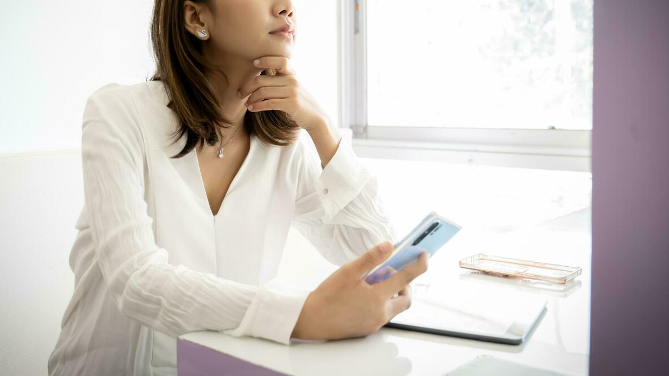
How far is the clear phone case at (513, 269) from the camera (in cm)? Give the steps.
Edge pixels: (459, 260), (577, 277)
Actual size ~ 23.9 cm
Size in the image = sqrt((577 - 459)**2 + (277 - 260)**2) = 119 px
Focal length ~ 580 px
Depth = focal length * actual size / size in the image = 580 * 23.9 / 119 = 116.5 cm
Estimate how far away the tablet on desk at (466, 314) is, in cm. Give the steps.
Edge pixels: (386, 326), (547, 309)
Actual size ~ 24.6 cm
Size in the image = sqrt((547 - 386)**2 + (326 - 309)**2) = 162 px
Depth = focal length * actual size / size in the image = 580 * 24.6 / 162 = 88.1 cm
